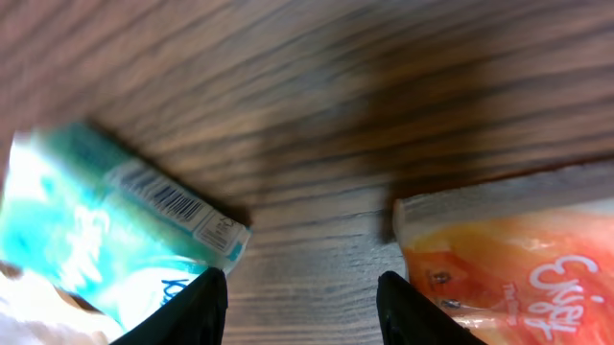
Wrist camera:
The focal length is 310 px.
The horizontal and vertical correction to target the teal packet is 6.5 centimetres to the left and 1.1 centimetres up.
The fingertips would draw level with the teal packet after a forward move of 1.3 centimetres.
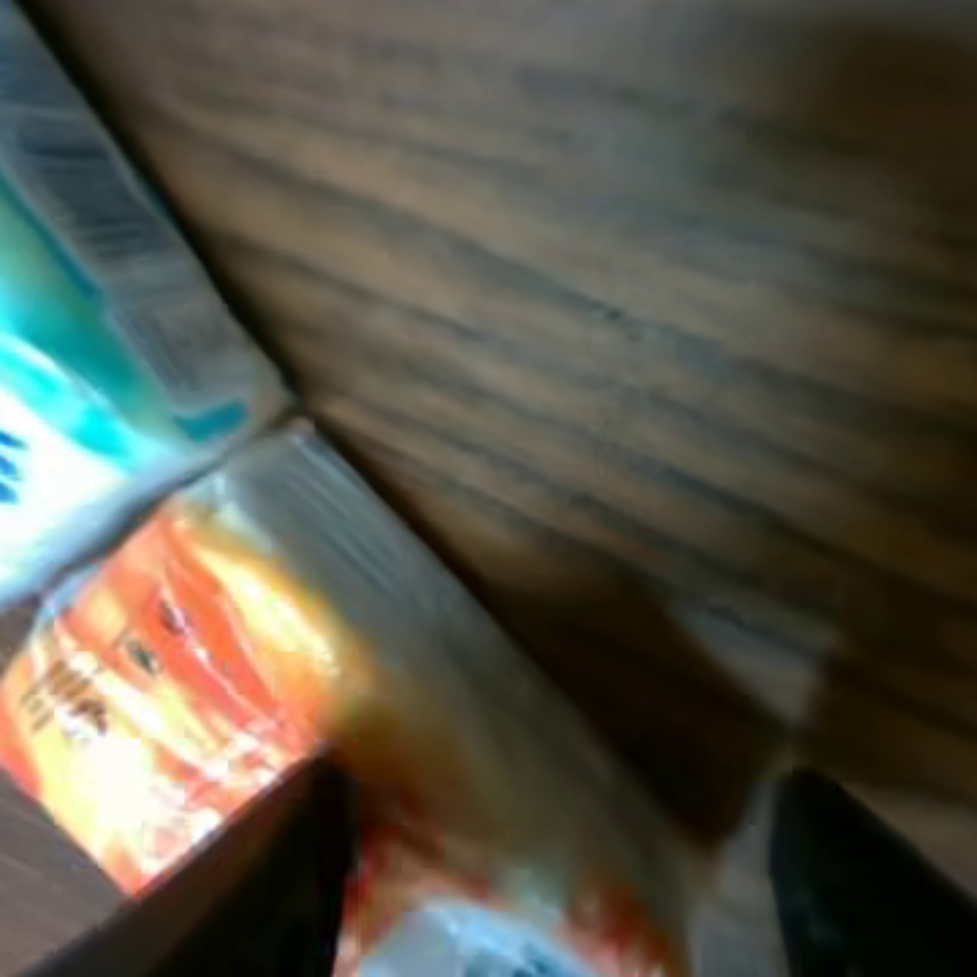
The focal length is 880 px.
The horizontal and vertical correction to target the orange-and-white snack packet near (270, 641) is 3.0 centimetres to the left and 1.9 centimetres up.
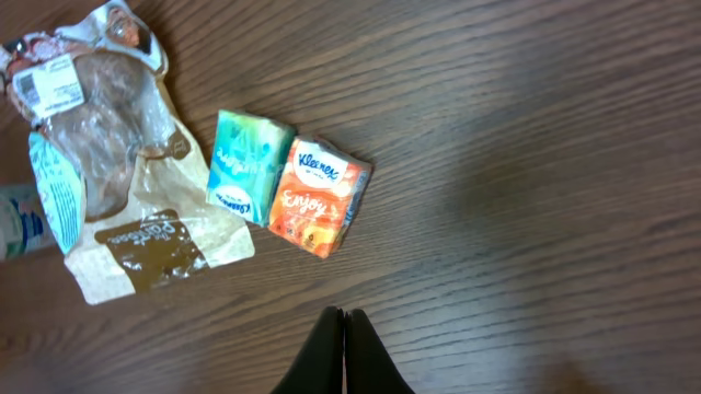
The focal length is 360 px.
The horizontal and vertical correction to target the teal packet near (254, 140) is 6.5 centimetres to the left and 0.3 centimetres up.
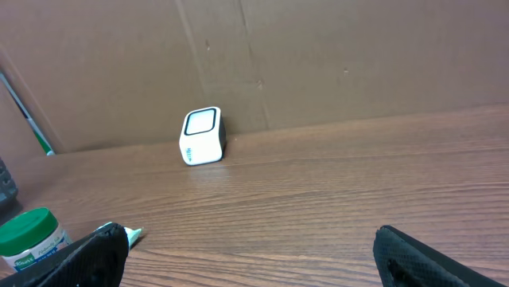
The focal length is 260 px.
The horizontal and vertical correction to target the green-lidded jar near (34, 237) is 28.2 centimetres to the left and 17.7 centimetres down.
